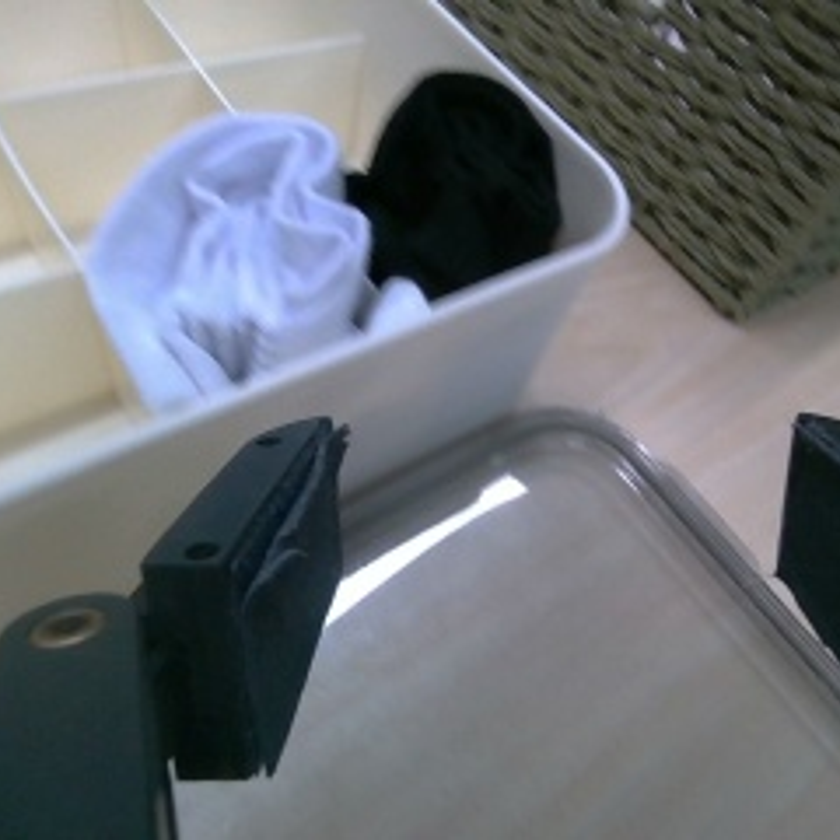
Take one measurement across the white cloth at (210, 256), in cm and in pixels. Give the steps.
Real size ≈ 5.6 cm
Edges: (95, 307), (342, 199)
Apparent size = √((342 − 95)² + (307 − 199)²) = 270 px
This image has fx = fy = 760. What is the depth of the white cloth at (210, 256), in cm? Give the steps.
Distance = focal length × real size ÷ apparent size = 760 × 5.6 ÷ 270 = 15.8 cm
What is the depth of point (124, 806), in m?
0.05
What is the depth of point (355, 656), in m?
0.18
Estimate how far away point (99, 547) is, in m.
0.14
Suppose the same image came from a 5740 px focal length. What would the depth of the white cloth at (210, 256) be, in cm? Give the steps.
Distance = focal length × real size ÷ apparent size = 5740 × 5.6 ÷ 270 = 119.1 cm
